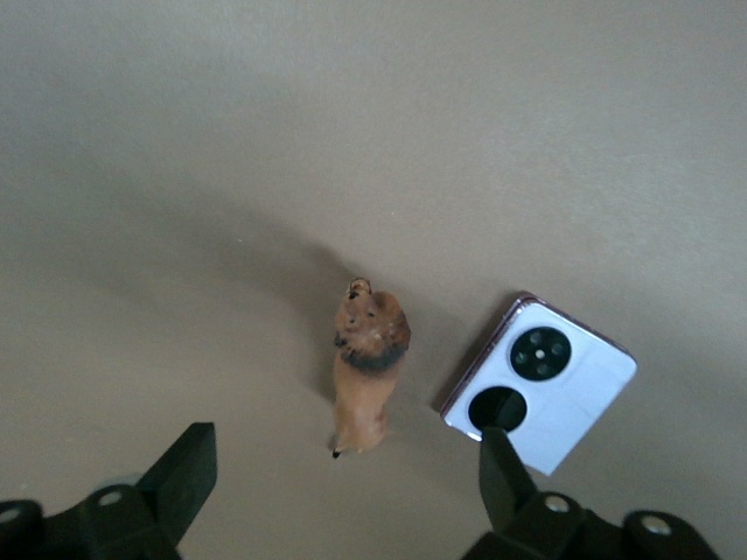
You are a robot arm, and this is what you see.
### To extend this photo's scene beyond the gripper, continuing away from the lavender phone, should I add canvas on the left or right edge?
left

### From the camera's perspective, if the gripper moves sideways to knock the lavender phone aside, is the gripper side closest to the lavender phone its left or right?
right

